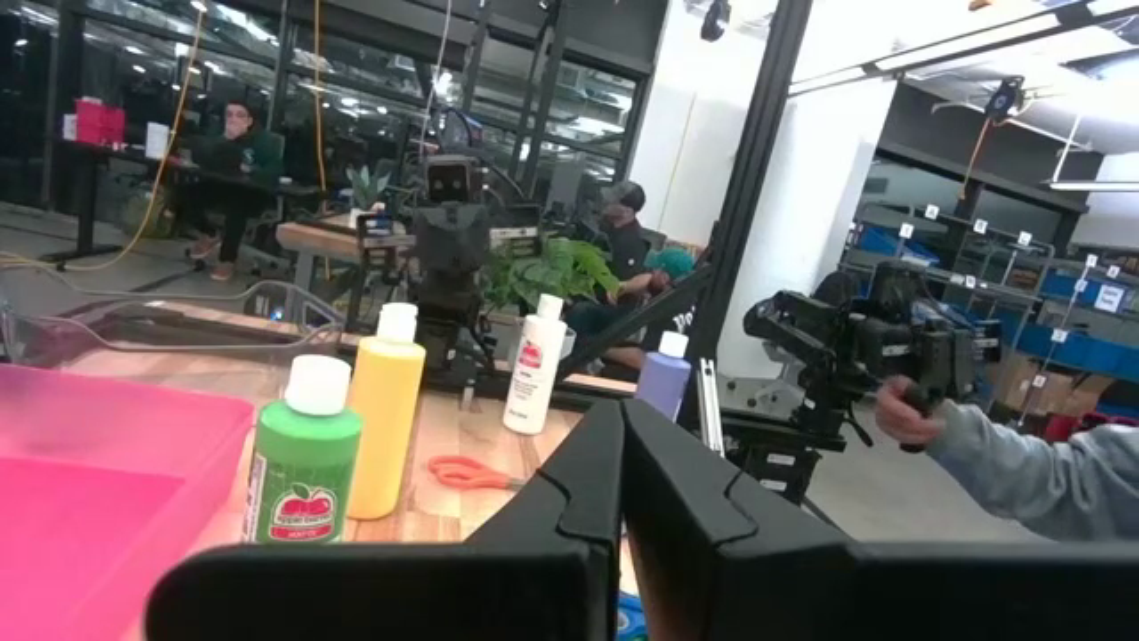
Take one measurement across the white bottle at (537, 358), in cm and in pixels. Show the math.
True size ≈ 16.3 cm
Edge pixels: (521, 431), (552, 296)
Size in the image = √((552 - 521)² + (431 - 296)²) = 139 px
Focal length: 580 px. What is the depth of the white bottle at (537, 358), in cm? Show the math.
Depth = focal length · true size / size in the image = 580 · 16.3 / 139 = 68.0 cm
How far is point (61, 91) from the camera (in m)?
3.421
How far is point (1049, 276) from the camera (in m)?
4.477
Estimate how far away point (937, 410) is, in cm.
63.1
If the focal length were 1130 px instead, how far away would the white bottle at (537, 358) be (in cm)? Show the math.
Depth = focal length · true size / size in the image = 1130 · 16.3 / 139 = 132.5 cm
